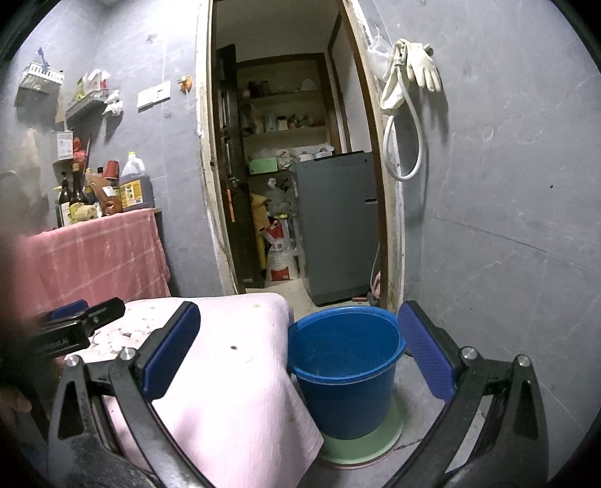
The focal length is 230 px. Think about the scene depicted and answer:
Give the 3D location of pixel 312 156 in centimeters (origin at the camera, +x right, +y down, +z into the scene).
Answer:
(15.1, -74.6, 201.0)

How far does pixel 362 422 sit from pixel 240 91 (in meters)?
2.469

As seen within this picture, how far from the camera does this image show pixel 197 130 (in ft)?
2.532

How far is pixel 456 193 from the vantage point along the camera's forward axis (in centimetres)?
61.0

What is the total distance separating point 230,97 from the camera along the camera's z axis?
1473mm

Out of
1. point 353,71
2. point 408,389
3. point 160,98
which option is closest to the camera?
point 408,389

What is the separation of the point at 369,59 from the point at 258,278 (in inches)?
63.26

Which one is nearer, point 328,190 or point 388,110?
point 388,110

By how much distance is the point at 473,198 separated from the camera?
530 mm

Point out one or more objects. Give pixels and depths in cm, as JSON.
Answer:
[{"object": "white sack", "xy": [279, 259], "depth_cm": 181.9}, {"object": "blue bucket", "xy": [345, 367], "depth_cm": 57.4}, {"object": "grey washing machine", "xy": [337, 225], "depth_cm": 124.8}]

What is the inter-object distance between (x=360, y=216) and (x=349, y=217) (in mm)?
65

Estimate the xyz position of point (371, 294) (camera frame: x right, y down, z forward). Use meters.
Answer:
(0.456, 0.341, 1.315)

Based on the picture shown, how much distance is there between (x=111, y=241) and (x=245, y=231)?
1.180m

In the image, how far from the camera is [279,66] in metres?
1.836

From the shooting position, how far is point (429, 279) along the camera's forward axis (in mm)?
848

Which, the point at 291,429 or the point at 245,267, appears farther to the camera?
the point at 245,267

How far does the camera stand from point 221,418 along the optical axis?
190mm

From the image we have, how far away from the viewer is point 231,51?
1.371 meters
